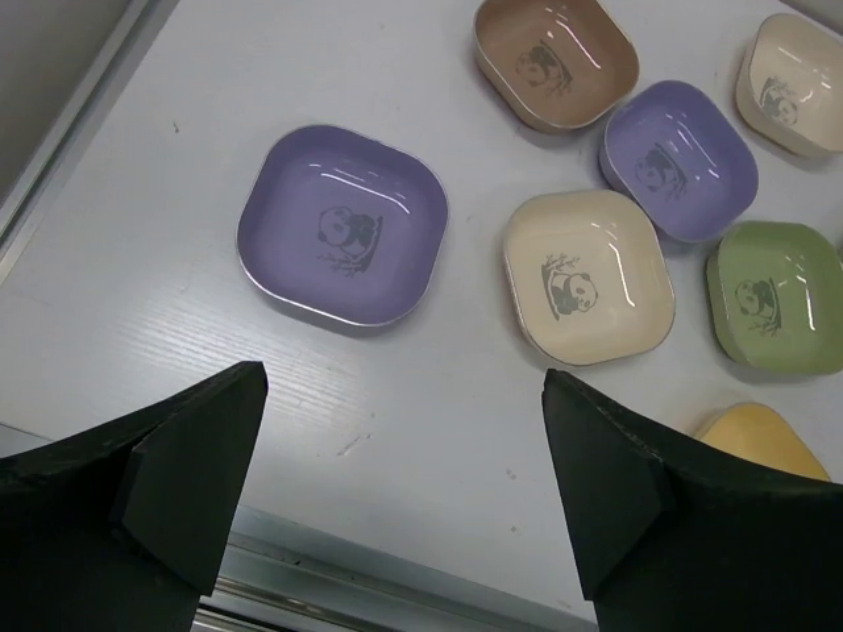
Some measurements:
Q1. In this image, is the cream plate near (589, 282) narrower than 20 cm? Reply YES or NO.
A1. YES.

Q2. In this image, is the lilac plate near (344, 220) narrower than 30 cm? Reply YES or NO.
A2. YES.

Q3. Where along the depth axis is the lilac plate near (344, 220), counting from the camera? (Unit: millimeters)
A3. 408 mm.

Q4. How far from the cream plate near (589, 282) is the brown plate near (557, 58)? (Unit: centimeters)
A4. 22.4 cm.

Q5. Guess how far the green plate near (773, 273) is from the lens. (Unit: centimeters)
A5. 50.2 cm.

